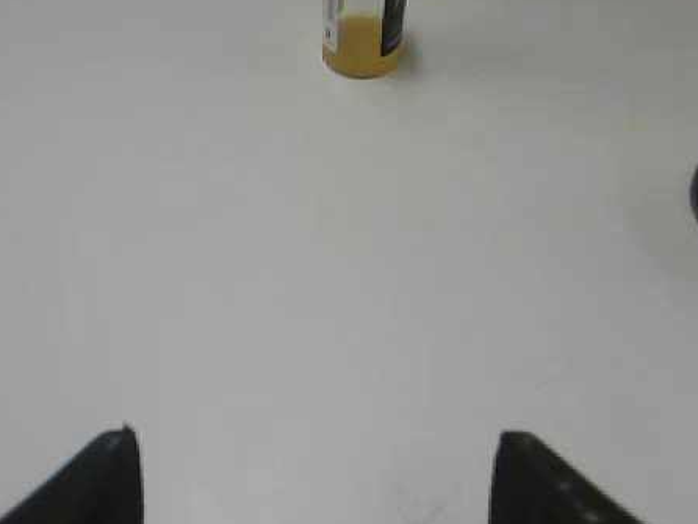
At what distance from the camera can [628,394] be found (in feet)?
1.243

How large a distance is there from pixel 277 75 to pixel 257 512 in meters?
0.303

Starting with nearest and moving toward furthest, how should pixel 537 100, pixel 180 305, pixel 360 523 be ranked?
pixel 360 523
pixel 180 305
pixel 537 100

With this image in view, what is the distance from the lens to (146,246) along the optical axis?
17.19 inches

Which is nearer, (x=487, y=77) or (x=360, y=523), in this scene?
(x=360, y=523)

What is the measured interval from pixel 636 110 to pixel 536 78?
6.5 cm

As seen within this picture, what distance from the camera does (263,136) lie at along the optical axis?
0.491m

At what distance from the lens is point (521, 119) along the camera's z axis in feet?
1.634

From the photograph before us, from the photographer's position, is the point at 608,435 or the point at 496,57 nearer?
the point at 608,435

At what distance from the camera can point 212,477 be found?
0.352 metres

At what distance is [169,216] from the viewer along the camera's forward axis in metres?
0.451

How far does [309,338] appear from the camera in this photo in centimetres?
39.8

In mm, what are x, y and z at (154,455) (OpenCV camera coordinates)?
(-93, 92, 358)

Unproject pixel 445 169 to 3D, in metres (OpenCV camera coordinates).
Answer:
(0.058, -0.056, 0.472)

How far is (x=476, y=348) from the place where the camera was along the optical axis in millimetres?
395

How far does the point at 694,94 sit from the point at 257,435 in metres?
0.354

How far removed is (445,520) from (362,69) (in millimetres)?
301

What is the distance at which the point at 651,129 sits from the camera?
0.491m

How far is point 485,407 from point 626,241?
13.4 centimetres

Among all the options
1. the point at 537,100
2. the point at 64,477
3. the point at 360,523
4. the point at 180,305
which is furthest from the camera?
the point at 537,100

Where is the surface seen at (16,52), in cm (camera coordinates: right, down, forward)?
(-23.9, -15.1, 54.8)

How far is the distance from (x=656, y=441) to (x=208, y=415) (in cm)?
21.0

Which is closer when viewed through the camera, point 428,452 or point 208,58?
point 428,452
